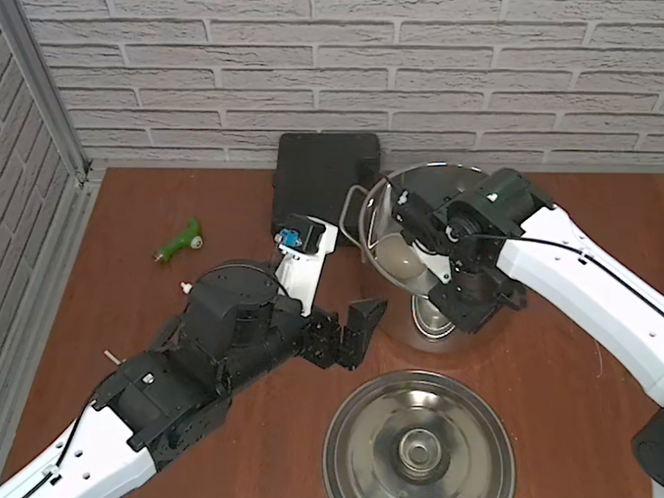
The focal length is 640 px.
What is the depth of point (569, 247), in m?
0.538
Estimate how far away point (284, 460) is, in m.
0.880
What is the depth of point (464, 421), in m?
0.907
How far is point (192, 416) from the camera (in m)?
0.503
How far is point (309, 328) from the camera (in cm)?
62.0
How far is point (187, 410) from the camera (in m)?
0.498
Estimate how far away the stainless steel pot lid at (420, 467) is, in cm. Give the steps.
Edge pixels: (323, 467), (517, 467)
Real size ≈ 26.5 cm
Size in pixels = 517 - 323 = 194 px
Distance from the camera = focal length * real size / size in pixels = 640 * 26.5 / 194 = 87.4 cm
